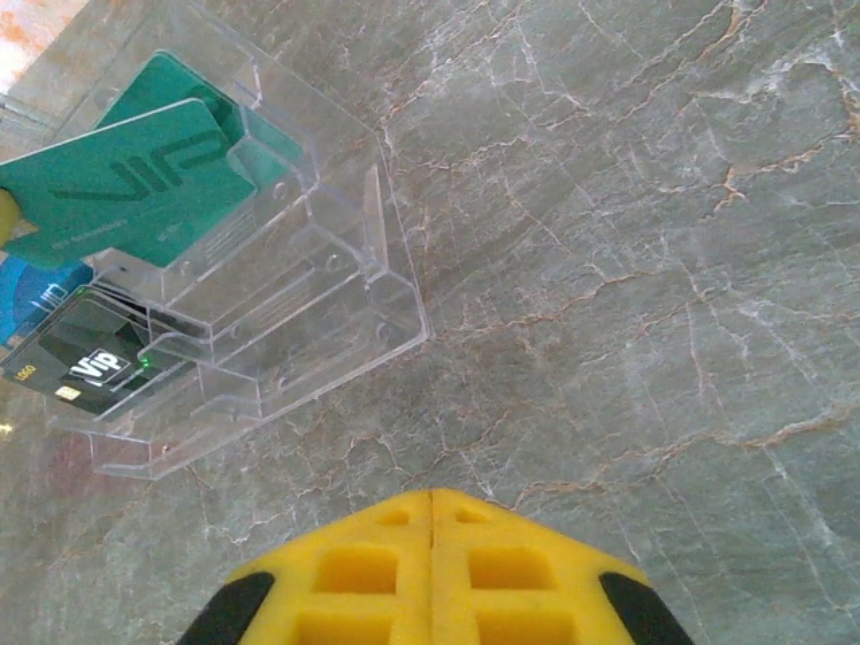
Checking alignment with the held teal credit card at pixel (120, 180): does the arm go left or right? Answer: The side of the gripper that the held teal credit card at pixel (120, 180) is on is the left.
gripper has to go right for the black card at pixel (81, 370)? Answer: No.
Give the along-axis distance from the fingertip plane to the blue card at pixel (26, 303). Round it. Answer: Ignoring sideways offset, the blue card at pixel (26, 303) is ahead of the fingertips along the gripper's axis by 14cm.
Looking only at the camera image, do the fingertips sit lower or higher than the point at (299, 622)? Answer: In the camera image, the fingertips appear higher than the point at (299, 622).
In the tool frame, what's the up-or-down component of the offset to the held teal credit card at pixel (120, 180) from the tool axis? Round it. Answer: From the hand camera's perspective, the held teal credit card at pixel (120, 180) is offset from the gripper centerline by 4cm up.
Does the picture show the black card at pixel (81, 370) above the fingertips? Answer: Yes.
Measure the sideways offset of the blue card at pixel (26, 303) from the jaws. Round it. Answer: The lateral offset of the blue card at pixel (26, 303) from the gripper fingertips is 18cm left.
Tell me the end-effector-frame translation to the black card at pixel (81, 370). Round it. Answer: The hand-frame displacement from the fingertips to the black card at pixel (81, 370) is 17cm left, 6cm down and 14cm forward.
